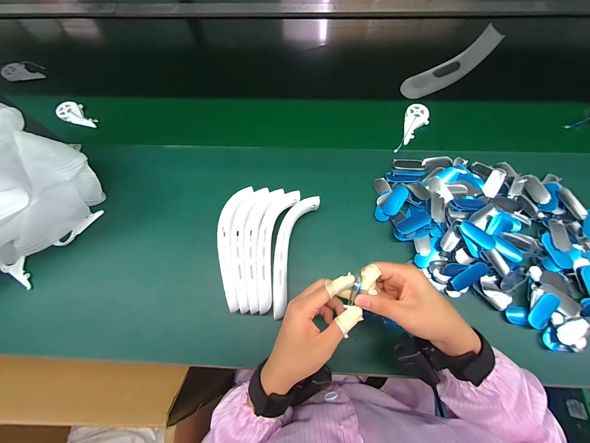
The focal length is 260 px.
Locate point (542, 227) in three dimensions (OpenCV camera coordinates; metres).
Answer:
(0.410, 0.010, 0.427)

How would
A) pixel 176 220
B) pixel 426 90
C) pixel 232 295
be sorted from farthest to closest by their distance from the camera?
pixel 426 90 > pixel 176 220 > pixel 232 295

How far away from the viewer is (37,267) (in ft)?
1.472

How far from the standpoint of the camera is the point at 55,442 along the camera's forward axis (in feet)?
1.893

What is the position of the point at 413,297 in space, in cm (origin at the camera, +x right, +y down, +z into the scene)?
(12.6, 8.1, 27.5)

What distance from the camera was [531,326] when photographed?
0.380 metres

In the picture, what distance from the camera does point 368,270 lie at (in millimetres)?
294

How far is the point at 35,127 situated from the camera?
44.5 centimetres

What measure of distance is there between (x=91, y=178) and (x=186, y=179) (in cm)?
15.3

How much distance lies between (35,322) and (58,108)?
0.431m

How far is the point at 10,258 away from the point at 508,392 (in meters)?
0.754

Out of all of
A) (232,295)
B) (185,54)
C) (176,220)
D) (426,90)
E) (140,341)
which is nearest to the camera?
(232,295)

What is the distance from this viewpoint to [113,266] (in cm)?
44.2

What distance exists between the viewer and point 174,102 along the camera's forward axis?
1.920 feet

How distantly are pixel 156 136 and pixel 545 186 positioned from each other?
77.7 centimetres

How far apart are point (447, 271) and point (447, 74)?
42.1 centimetres

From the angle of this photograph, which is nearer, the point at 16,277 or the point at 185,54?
the point at 16,277

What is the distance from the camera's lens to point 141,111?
564mm

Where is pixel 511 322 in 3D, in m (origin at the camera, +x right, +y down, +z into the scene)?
(0.327, 0.152, 0.389)

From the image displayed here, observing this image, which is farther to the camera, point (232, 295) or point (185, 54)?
point (185, 54)

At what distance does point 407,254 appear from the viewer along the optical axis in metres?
0.431

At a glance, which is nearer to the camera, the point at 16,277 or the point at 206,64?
the point at 16,277

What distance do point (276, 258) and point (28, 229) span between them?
40.5 centimetres
